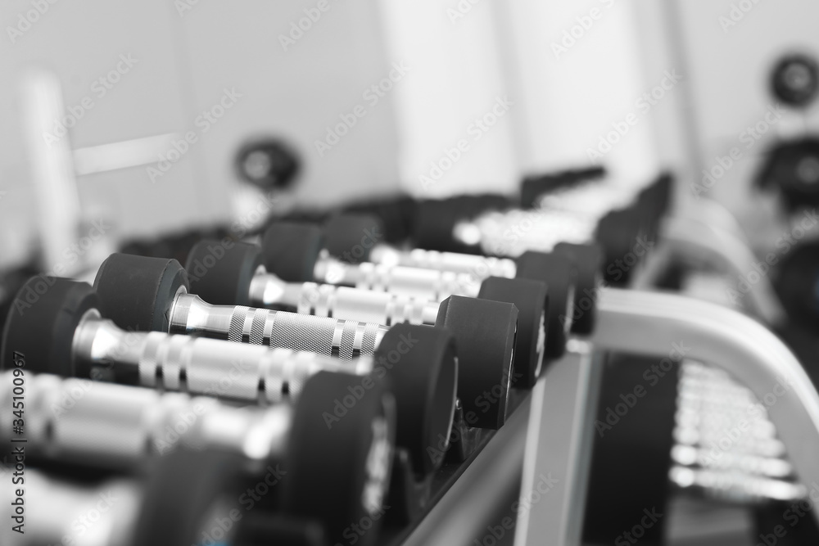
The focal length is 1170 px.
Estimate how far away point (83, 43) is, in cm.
175.8
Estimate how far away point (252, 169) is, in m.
1.947
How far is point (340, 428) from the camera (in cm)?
56.3
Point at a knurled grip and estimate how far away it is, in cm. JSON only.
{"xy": [232, 368], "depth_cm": 66.6}
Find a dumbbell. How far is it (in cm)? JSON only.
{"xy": [327, 336], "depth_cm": 73.0}
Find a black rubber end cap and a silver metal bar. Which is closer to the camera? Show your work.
Black rubber end cap: pixel (420, 390), depth ≈ 63.4 cm
Silver metal bar: pixel (711, 253), depth ≈ 214.8 cm
Depths: 63.4 < 214.8
Answer: black rubber end cap
